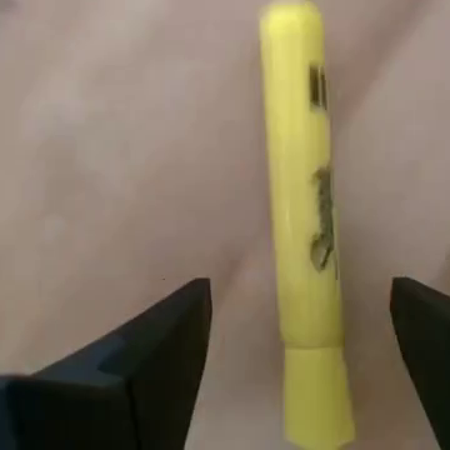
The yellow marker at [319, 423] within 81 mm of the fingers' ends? Yep.
